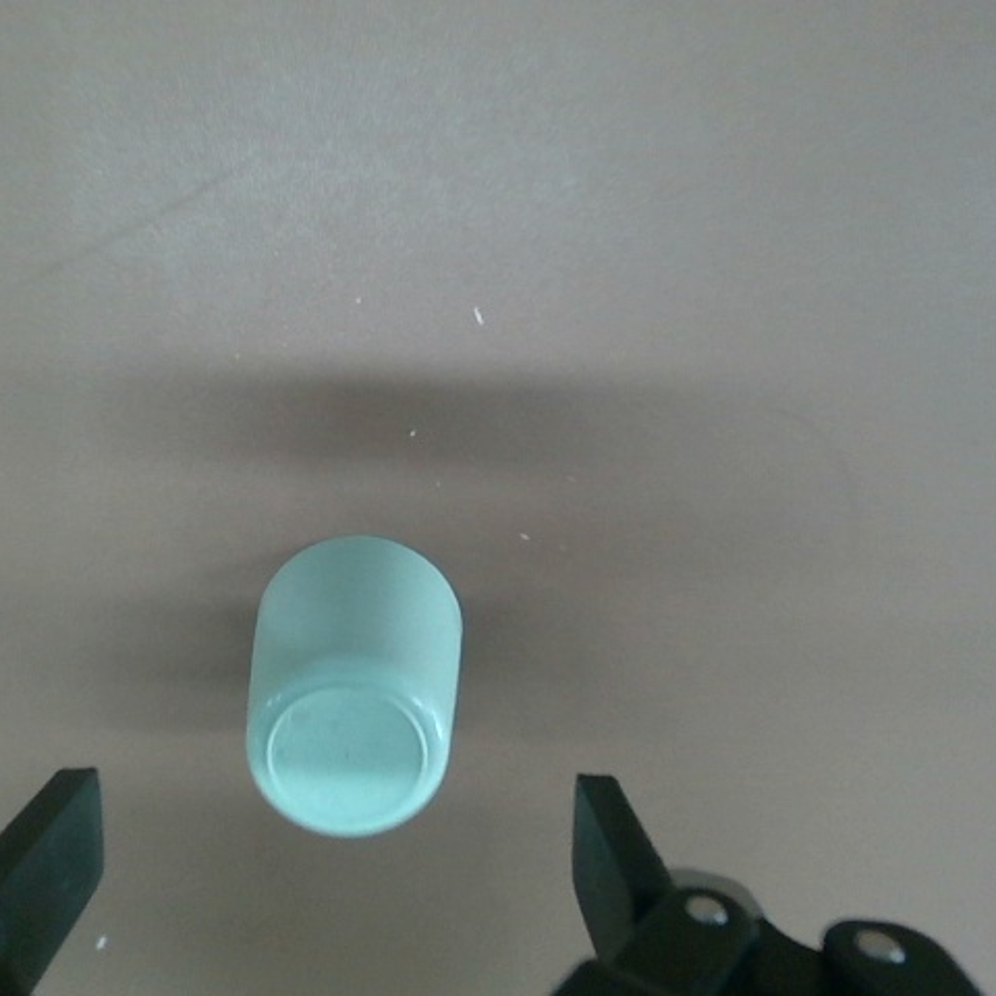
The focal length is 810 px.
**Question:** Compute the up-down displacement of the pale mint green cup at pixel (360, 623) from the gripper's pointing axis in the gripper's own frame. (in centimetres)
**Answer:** 1.5 cm up.

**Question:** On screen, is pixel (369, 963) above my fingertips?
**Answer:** No.

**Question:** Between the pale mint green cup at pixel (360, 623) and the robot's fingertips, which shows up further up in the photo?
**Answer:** The pale mint green cup at pixel (360, 623).

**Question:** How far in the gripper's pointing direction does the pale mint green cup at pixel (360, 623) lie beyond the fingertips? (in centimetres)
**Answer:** Around 7.6 cm.

